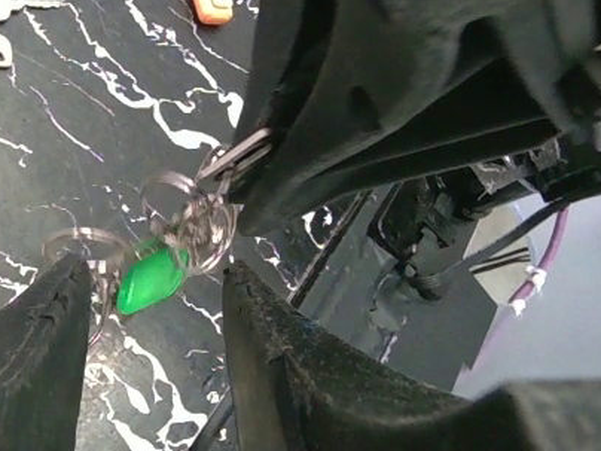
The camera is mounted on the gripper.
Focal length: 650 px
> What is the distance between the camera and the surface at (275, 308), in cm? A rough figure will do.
Its depth is about 11 cm.
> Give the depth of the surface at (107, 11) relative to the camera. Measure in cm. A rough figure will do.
The surface at (107, 11) sits about 36 cm away.
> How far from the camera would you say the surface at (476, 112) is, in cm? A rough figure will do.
Approximately 13 cm.
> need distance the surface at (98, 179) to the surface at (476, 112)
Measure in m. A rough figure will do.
About 0.23 m apart.
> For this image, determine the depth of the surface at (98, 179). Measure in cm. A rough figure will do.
About 32 cm.
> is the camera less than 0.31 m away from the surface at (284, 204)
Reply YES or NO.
YES
